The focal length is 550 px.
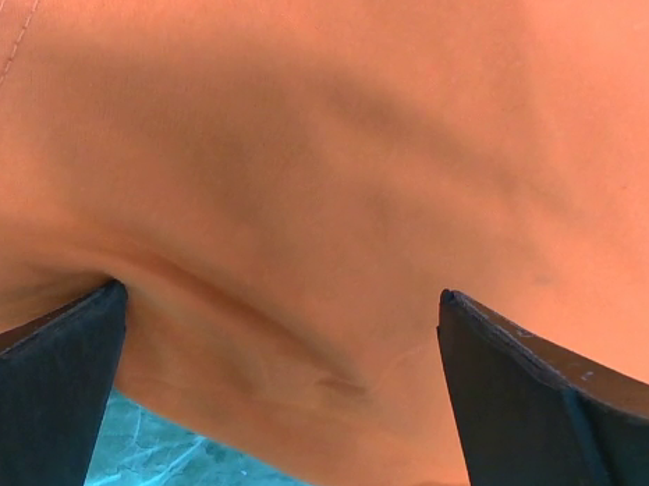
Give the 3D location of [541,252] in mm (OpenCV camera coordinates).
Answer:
(74, 3, 189)

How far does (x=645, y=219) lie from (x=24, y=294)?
0.203 m

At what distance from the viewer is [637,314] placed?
0.700ft

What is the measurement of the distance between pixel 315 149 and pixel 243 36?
0.036 meters

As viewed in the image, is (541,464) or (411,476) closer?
(541,464)

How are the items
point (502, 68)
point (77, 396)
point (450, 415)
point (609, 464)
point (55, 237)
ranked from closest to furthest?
point (609, 464), point (77, 396), point (55, 237), point (502, 68), point (450, 415)

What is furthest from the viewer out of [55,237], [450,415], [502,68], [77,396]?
[450,415]

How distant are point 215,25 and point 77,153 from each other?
0.047 meters

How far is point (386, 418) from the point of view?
0.195 meters

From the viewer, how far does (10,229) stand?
132 mm

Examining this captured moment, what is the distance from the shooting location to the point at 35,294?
0.467 feet

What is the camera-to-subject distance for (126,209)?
14.1 cm

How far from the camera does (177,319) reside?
0.157 metres

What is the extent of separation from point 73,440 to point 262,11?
0.360 feet

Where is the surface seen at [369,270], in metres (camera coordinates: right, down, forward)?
(0.014, 0.009, 0.172)

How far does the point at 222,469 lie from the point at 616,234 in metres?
0.160

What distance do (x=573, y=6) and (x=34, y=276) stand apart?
6.66 inches

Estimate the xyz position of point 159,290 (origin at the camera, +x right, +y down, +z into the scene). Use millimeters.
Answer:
(-46, 13, 151)

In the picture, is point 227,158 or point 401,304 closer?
point 227,158

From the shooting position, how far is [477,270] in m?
0.184

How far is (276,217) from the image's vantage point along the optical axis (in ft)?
0.513

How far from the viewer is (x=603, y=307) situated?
0.207 meters
